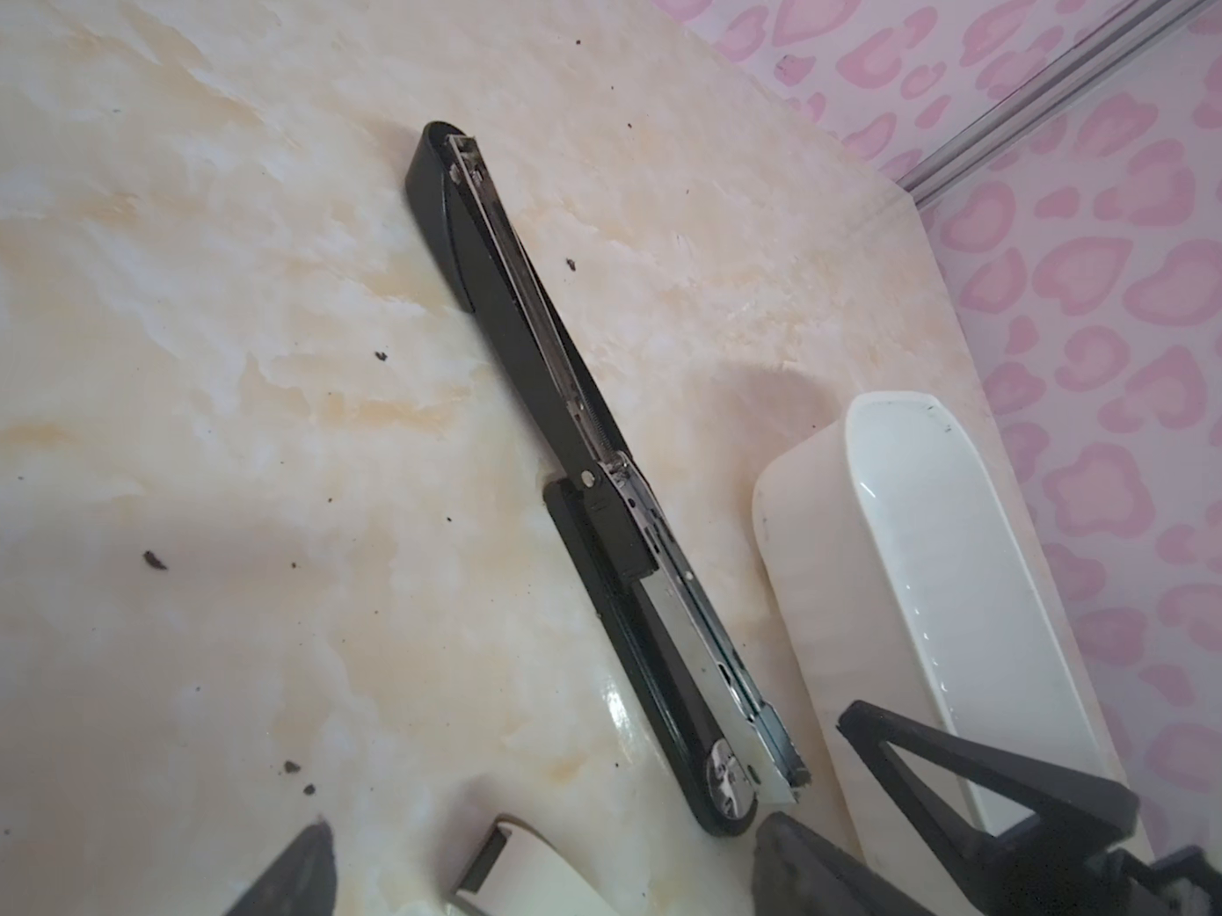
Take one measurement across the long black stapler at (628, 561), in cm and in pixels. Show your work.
Real size ≈ 27.9 cm
Edge pixels: (414, 155), (756, 803)
Size in pixels = √((756 - 414)² + (803 - 155)²) = 733 px
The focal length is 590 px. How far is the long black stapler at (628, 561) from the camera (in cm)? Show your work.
Distance = focal length × real size / size in pixels = 590 × 27.9 / 733 = 22.5 cm
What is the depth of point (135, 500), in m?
0.160
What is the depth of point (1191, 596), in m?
0.537
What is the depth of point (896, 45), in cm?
54.7
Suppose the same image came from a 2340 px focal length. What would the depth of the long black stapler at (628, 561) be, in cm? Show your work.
Distance = focal length × real size / size in pixels = 2340 × 27.9 / 733 = 89.1 cm
